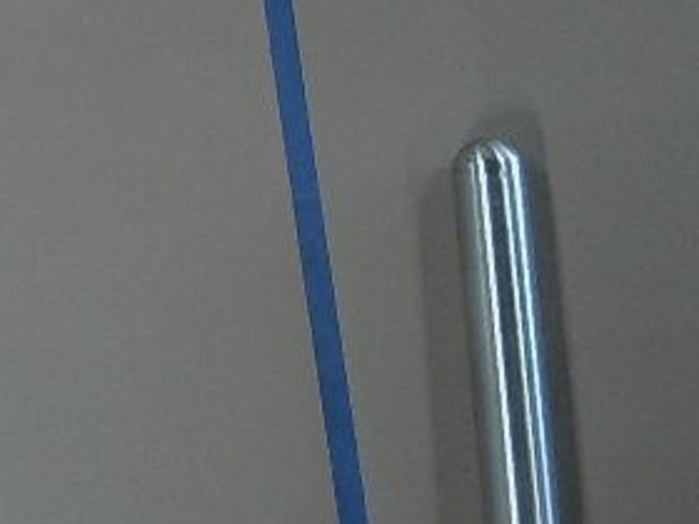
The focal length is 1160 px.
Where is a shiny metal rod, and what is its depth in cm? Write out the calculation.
Pixel: (490, 173)
Endpoints: (478, 414), (547, 407)
Size in the image = sqrt((547 - 478)^2 + (414 - 407)^2) = 69 px
True size: about 2.3 cm
Distance from the camera = focal length * true size / size in the image = 1160 * 2.3 / 69 = 38.7 cm
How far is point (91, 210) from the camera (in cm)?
40.5
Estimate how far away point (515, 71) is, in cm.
40.3
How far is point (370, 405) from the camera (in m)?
0.40
